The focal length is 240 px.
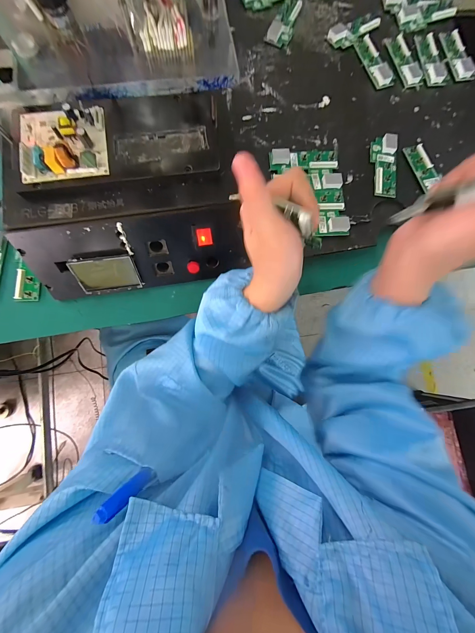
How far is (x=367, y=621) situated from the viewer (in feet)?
0.442

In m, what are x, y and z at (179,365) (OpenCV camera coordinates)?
(-0.063, 0.053, 0.264)

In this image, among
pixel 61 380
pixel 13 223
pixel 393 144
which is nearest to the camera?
pixel 13 223

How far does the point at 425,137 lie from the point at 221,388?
48.9 cm

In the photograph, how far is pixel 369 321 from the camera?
0.227m

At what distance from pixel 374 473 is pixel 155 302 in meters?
0.312

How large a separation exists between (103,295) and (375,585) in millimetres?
376

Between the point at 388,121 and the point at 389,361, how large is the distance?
395 mm

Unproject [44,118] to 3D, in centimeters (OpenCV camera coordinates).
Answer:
(-21.5, -22.1, 27.2)

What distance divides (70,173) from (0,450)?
44.37 inches

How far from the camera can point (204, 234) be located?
0.966 ft

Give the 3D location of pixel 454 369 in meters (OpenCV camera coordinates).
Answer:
(0.975, 0.238, 1.095)

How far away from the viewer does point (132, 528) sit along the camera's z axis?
16.1 cm

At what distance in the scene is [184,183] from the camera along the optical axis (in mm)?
277

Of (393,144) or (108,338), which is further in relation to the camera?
(108,338)

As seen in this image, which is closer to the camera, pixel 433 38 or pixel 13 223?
pixel 13 223

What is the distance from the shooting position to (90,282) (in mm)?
307

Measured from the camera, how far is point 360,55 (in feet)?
1.328

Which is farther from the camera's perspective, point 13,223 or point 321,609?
point 13,223

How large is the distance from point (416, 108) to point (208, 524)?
2.014ft

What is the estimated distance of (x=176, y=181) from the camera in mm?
275

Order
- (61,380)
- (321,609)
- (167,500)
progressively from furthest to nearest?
(61,380)
(167,500)
(321,609)

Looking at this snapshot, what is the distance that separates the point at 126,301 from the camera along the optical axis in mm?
334
